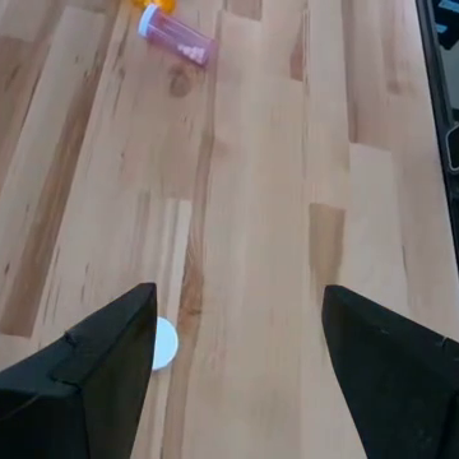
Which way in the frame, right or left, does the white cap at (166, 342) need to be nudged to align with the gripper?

right

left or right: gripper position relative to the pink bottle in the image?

right

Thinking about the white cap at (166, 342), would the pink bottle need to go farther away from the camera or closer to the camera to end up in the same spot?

closer

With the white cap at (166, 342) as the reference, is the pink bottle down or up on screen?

up

